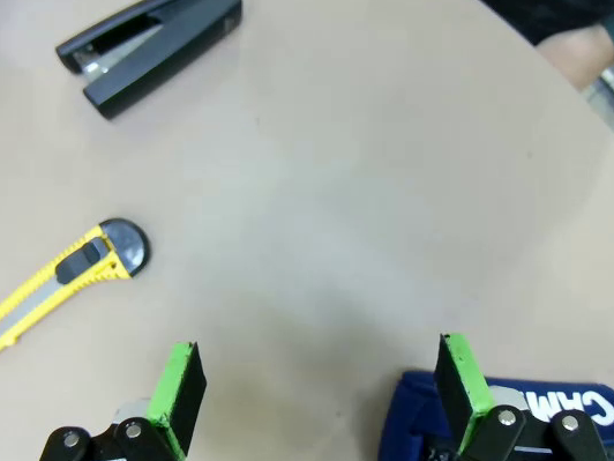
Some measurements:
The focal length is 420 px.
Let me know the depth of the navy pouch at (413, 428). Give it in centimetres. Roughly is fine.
19 centimeters

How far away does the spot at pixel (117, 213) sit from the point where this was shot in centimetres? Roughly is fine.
24 centimeters

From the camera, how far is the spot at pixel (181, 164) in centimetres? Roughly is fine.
25 centimeters

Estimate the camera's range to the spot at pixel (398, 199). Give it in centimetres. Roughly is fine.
26 centimeters

